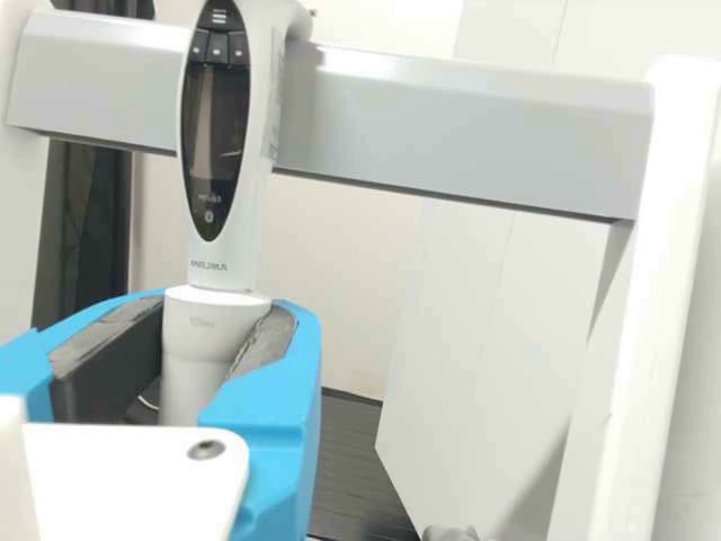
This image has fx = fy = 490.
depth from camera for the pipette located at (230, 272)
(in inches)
4.7 in.

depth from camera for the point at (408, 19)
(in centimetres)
86.5 cm.

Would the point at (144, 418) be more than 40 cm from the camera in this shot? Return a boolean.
True

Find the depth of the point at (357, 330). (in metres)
Somewhere near 0.997 m.

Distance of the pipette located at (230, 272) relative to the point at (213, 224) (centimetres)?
roughly 1.2 cm

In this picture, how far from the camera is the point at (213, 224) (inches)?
4.6 in, roughly.

